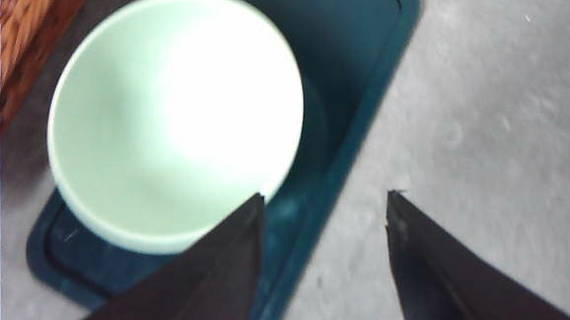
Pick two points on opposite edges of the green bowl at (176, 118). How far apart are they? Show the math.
Real size ≈ 13.4 cm
Edge pixels: (57, 184), (289, 48)
Apparent size = √((289 − 57)² + (184 − 48)²) = 269 px
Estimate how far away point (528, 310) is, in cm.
7.0
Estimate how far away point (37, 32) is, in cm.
27.6
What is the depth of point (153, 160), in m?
0.27
